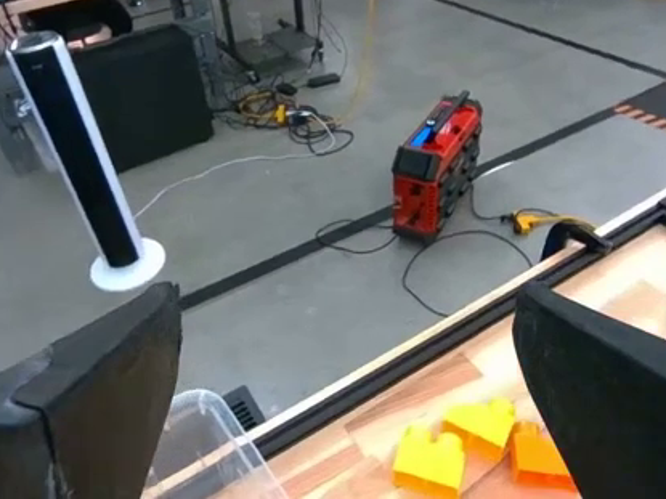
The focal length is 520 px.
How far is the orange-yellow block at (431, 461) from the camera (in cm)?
48.9
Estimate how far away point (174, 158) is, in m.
2.734
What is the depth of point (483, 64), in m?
3.199
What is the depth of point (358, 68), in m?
3.342
